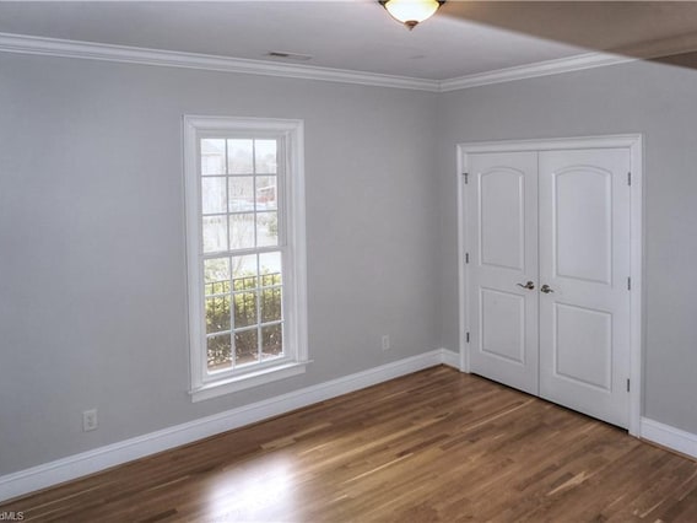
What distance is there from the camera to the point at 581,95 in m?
4.16

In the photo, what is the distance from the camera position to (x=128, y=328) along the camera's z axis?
3.83 metres

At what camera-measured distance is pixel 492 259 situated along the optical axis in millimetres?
5037

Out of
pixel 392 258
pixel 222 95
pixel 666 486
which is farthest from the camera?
pixel 392 258

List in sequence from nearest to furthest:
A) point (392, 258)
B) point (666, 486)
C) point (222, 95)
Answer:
point (666, 486) → point (222, 95) → point (392, 258)

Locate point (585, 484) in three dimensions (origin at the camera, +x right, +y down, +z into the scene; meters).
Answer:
(1.42, 1.33, 3.42)

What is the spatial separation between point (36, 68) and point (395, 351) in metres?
3.51

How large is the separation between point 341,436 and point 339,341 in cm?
94

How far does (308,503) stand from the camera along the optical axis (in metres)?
3.29

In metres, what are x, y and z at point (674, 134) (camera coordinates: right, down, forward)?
(2.08, -0.81, 3.64)

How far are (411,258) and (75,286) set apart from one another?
9.27ft

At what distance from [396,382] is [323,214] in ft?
5.50

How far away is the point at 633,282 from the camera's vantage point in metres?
3.95

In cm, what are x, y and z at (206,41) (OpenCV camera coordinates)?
(-85, -132, 350)

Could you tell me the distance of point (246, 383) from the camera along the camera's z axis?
4363 mm

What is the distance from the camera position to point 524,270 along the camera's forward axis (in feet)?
15.6

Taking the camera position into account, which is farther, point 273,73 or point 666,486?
point 273,73

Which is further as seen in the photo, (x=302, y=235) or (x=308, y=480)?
(x=302, y=235)

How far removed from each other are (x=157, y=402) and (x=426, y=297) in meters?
2.58

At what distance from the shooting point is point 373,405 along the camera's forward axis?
468cm

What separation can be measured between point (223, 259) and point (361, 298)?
129cm

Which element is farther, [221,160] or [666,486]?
[221,160]

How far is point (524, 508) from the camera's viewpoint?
3200mm
